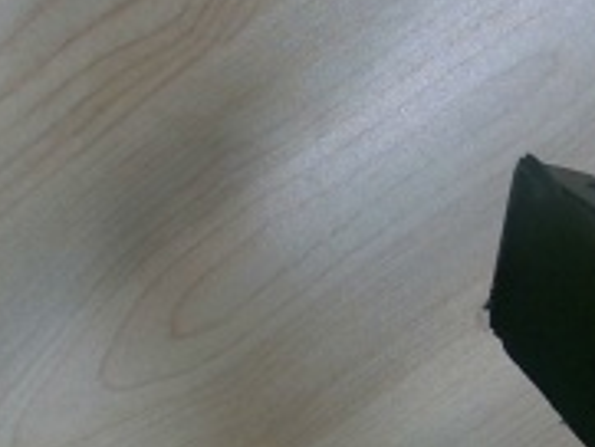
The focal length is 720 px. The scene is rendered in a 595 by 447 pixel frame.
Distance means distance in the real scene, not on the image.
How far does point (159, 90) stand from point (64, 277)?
48 millimetres

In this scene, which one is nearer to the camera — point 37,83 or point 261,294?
point 37,83

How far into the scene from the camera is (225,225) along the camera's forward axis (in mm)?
161

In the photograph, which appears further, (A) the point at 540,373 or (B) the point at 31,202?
(B) the point at 31,202

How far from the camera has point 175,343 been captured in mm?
168

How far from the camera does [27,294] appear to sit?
157mm

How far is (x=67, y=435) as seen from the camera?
0.17 meters

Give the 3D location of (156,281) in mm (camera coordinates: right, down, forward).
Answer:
(-33, 13, 162)

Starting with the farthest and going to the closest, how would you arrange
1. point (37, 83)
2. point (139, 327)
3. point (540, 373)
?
point (139, 327)
point (37, 83)
point (540, 373)

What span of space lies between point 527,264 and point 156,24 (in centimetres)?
8.7

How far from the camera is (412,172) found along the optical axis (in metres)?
0.17

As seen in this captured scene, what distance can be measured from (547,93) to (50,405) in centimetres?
13.5

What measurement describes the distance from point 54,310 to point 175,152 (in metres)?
0.05

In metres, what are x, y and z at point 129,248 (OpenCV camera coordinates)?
(-0.038, 0.006, 0.158)

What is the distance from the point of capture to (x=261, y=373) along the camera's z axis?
17.4 centimetres

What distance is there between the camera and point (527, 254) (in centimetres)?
10.5

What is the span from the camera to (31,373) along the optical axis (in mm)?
163

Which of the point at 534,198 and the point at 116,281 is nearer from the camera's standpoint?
the point at 534,198

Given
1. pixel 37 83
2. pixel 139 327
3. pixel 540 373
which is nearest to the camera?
pixel 540 373

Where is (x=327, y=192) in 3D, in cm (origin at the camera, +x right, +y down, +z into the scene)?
(0.6, -0.7, 16.3)

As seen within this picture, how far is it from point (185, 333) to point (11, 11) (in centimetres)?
8.2

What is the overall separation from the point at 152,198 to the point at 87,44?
0.04 m

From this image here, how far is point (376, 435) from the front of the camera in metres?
0.18
